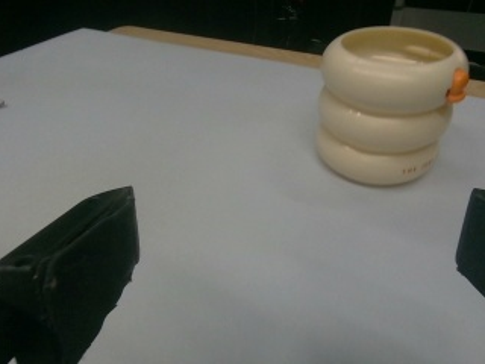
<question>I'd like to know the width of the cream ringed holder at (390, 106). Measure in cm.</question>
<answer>9.7 cm</answer>
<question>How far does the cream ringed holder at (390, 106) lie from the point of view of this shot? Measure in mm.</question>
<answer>221 mm</answer>
